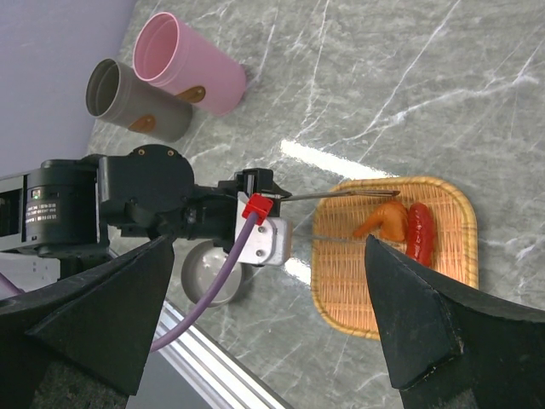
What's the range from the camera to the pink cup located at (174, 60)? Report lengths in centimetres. About 47.4 cm.
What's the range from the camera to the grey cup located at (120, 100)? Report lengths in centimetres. About 53.9 cm.
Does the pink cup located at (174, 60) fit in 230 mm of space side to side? Yes
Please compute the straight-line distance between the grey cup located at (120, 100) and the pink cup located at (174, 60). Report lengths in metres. That's roughly 0.132 m.
